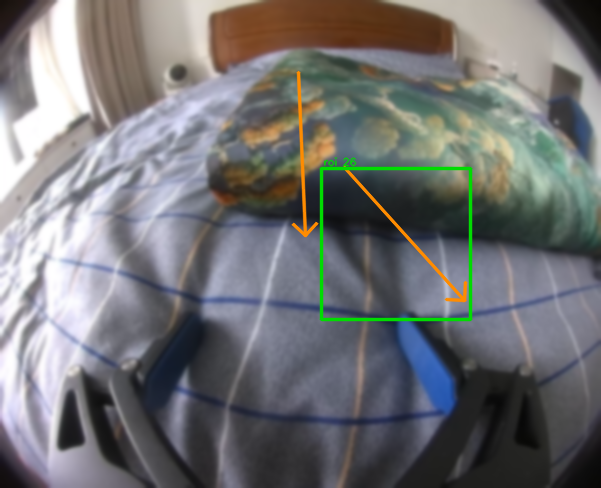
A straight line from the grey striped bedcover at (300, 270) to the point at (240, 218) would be 0.06 m long.
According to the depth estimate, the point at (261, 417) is 0.08 m from the camera.
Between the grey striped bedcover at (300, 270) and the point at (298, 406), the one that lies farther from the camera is the grey striped bedcover at (300, 270).
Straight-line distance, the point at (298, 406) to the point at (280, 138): 0.12 m.
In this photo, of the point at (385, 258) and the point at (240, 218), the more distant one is the point at (240, 218).
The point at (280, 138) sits 0.11 m from the camera.
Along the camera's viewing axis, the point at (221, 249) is 0.14 m out.
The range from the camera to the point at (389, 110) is 0.10 m.
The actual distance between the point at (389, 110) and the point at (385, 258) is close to 0.09 m.
